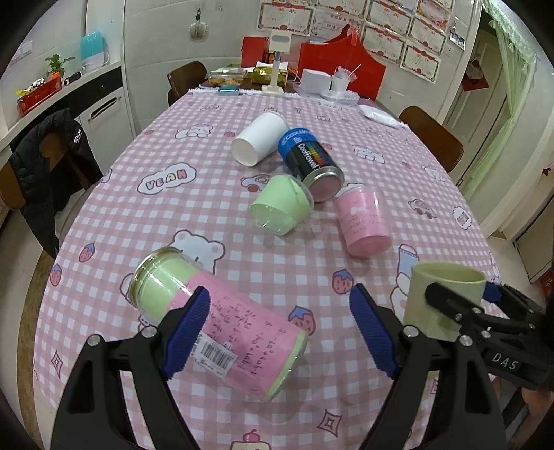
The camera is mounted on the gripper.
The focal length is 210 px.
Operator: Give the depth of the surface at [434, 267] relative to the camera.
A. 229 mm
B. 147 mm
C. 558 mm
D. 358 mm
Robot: B. 147 mm
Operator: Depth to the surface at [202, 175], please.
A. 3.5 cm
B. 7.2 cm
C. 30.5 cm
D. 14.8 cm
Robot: C. 30.5 cm
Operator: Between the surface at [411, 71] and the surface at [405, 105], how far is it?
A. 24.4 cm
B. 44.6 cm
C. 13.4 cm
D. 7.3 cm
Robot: A. 24.4 cm
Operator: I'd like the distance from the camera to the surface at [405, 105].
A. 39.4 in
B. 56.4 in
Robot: A. 39.4 in
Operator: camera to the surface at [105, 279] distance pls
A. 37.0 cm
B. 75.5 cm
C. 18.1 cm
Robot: C. 18.1 cm
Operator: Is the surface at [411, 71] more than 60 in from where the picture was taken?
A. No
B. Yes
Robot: A. No
